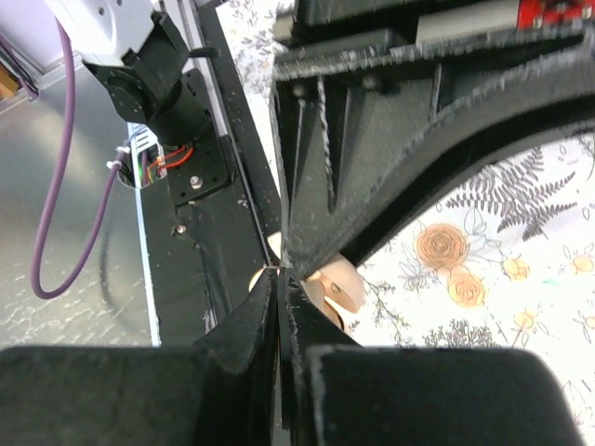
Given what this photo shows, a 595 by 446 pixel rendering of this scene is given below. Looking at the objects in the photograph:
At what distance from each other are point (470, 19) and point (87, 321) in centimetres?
43.1

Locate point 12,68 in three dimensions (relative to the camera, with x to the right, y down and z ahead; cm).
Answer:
(-45.6, -24.8, 62.1)

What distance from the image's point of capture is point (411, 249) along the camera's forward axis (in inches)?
13.48

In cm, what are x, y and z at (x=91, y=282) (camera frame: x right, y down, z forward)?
(-22.8, 6.6, 43.2)

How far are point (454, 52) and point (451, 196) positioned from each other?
0.847ft

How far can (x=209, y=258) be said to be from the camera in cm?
39.8

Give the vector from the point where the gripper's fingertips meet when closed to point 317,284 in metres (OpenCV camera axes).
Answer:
(0.015, 0.005, 0.013)

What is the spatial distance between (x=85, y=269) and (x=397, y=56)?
43.3 centimetres

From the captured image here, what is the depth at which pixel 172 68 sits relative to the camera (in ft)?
1.25

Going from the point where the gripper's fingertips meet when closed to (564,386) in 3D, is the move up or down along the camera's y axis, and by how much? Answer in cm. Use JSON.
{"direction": "down", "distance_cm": 8.9}

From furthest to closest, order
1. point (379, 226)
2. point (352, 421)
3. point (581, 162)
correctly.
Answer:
point (581, 162) → point (379, 226) → point (352, 421)

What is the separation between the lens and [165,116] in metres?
0.42

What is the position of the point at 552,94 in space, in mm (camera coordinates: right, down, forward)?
(66, -33, 106)

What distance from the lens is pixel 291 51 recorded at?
0.470 feet

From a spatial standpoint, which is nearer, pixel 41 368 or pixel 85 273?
pixel 41 368

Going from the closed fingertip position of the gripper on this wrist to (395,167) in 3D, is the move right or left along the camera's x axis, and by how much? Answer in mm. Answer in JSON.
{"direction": "right", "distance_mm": 37}

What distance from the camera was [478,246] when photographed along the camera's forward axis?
1.073ft

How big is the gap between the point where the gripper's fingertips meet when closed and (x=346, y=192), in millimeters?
40

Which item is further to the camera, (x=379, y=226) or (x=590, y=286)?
(x=590, y=286)

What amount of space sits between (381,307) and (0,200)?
0.55m

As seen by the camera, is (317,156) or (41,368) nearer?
(41,368)

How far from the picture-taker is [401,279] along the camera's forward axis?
334 millimetres

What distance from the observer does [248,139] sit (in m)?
0.46

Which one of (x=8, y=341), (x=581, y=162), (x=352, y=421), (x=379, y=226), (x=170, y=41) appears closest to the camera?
(x=352, y=421)

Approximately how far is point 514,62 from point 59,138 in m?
0.62

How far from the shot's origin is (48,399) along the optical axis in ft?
0.10

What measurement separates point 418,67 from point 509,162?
27.0 cm
